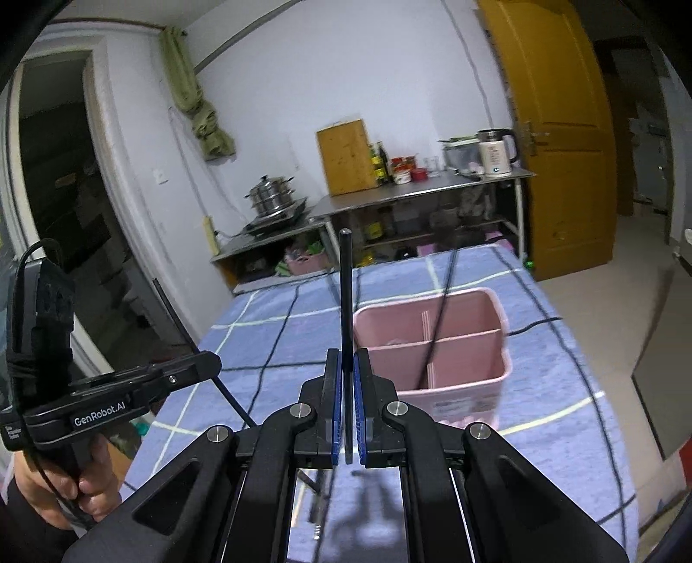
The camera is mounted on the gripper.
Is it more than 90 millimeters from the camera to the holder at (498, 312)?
yes
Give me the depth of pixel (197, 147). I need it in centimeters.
approximately 137.8 centimeters
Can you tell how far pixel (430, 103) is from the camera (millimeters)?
approximately 1249 millimeters
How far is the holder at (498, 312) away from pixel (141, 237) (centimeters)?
approximately 147.9 centimeters
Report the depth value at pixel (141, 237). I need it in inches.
approximately 41.6 inches
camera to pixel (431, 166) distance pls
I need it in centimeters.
approximately 140.1 centimeters
